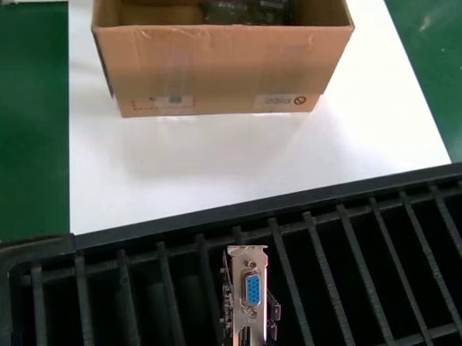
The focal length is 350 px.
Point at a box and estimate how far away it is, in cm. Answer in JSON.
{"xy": [170, 63], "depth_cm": 43.7}
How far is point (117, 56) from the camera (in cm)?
41.7
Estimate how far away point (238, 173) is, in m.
0.509
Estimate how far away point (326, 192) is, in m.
0.355
